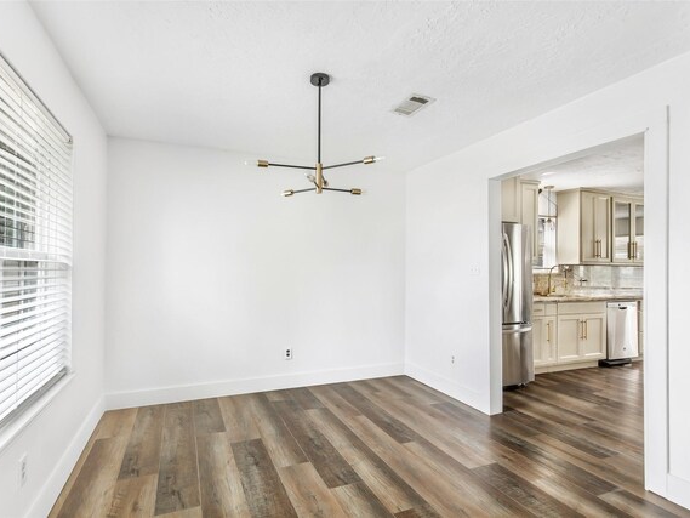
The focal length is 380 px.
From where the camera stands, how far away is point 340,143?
3740 mm

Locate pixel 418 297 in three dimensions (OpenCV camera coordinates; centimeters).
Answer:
(88, 47, 463)

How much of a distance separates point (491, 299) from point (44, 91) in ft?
11.8

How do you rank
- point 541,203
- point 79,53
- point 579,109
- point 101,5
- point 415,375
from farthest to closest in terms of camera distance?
point 541,203, point 415,375, point 579,109, point 79,53, point 101,5

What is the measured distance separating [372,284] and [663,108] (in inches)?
121

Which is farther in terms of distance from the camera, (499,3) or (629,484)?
(629,484)

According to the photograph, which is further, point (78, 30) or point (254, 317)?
point (254, 317)

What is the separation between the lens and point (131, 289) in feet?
11.9

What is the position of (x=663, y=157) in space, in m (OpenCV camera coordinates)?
(1.86, -0.60, 2.30)

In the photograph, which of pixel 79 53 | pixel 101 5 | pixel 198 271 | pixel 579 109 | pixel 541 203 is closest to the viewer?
pixel 101 5

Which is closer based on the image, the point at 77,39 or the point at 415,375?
the point at 77,39

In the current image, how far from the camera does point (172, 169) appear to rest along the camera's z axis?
3.78m

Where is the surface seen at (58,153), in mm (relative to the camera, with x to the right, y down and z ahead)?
(-1774, -654, 2321)

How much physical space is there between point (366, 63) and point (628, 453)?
324 cm

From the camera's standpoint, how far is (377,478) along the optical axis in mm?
2437

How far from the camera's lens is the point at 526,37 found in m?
2.07

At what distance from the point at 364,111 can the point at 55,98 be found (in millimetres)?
2015

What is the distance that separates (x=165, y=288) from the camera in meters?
3.74

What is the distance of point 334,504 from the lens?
2165mm

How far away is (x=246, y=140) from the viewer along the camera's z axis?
3.66 meters

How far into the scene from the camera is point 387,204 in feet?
15.7

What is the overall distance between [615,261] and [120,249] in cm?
671

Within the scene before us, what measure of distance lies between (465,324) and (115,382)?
3.42 metres
